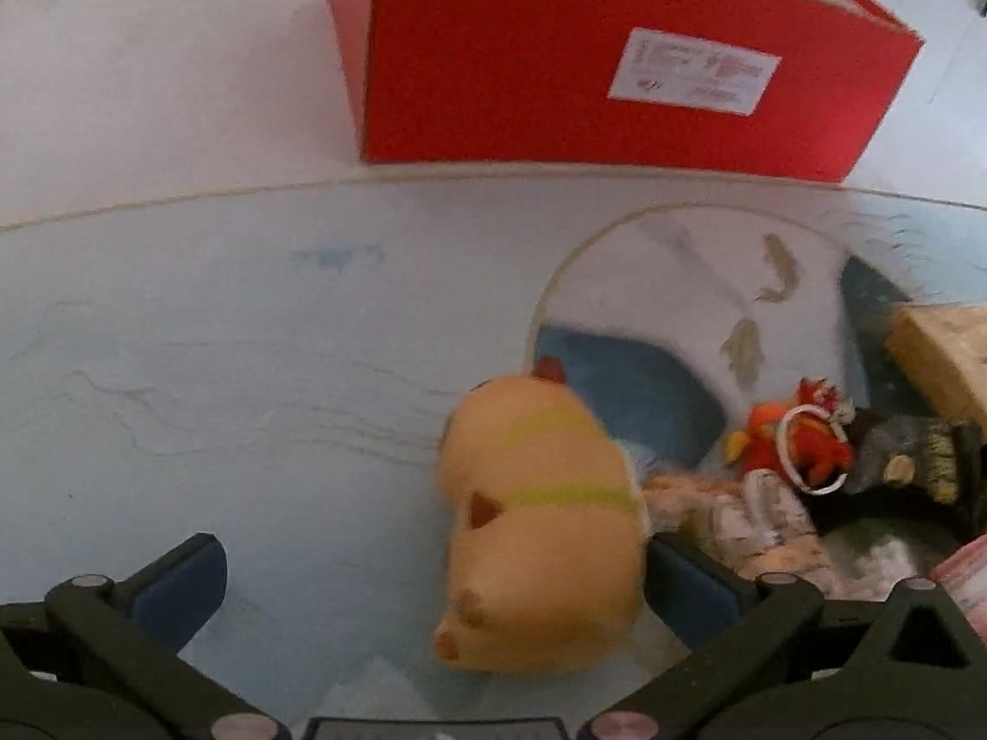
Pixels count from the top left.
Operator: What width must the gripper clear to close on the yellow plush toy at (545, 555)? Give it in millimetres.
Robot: 40 millimeters.
